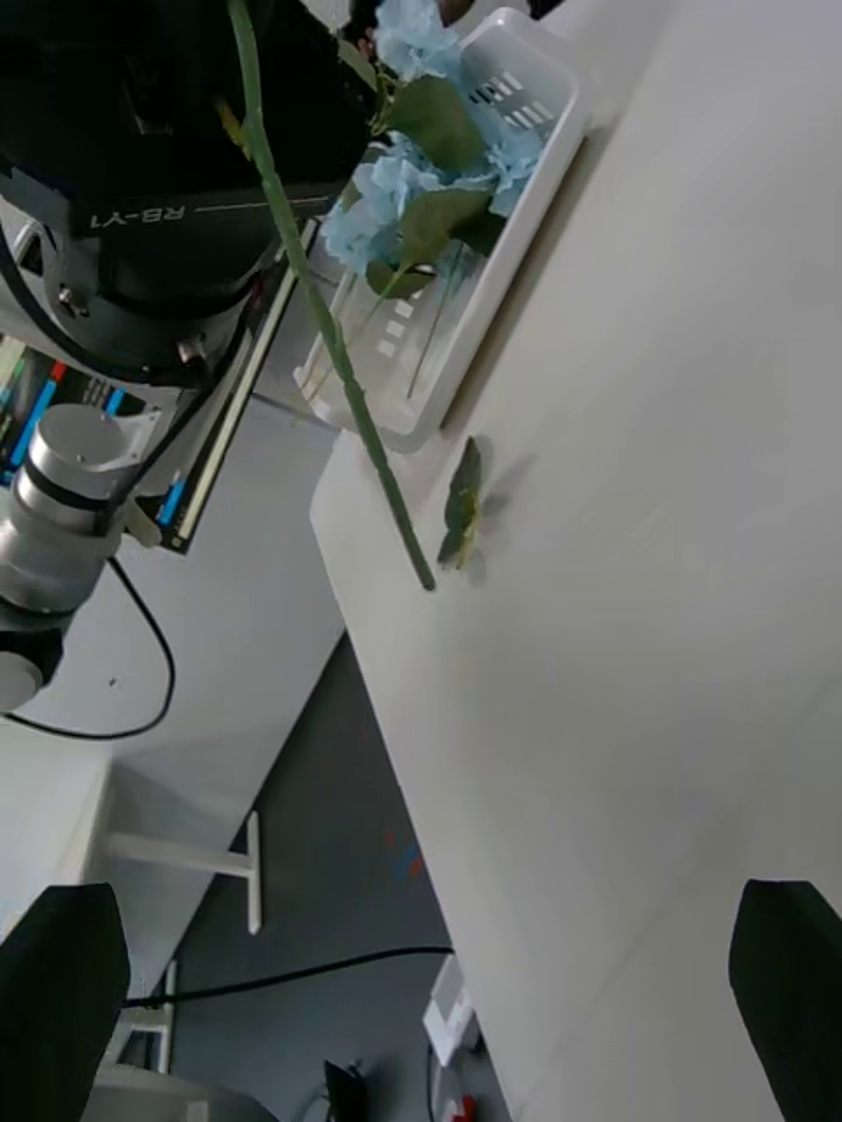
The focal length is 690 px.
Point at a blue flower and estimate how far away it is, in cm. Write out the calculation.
Location: (411, 41)
Edge pixels: (376, 40), (458, 40)
Size in pixels = 458 - 376 = 82 px
Actual size: about 7.6 cm
Distance = focal length * actual size / size in pixels = 690 * 7.6 / 82 = 64.0 cm
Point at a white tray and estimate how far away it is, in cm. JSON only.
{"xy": [428, 344], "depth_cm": 77.6}
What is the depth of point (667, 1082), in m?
0.257
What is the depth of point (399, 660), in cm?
59.8
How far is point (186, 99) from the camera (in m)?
0.206
